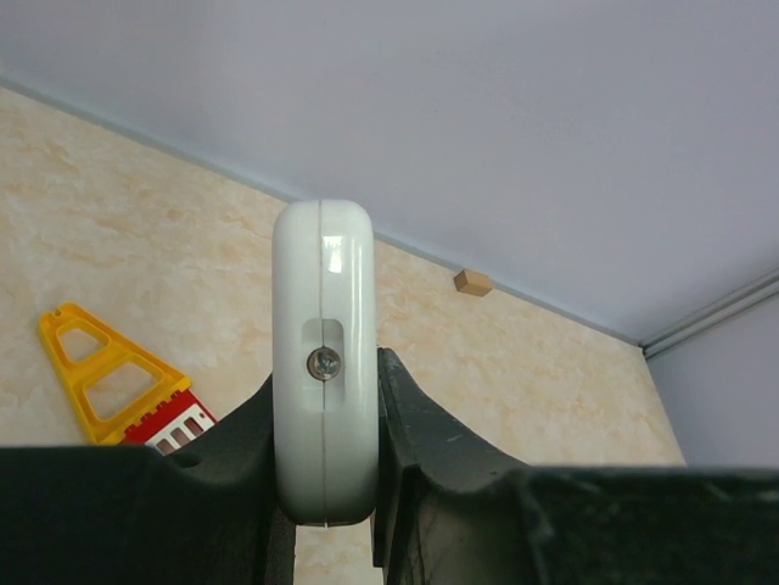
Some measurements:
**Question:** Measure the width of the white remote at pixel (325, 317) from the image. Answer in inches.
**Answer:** approx. 0.6 in

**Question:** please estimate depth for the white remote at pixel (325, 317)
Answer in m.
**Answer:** approx. 0.083 m

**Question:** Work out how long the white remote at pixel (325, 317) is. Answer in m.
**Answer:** approx. 0.053 m

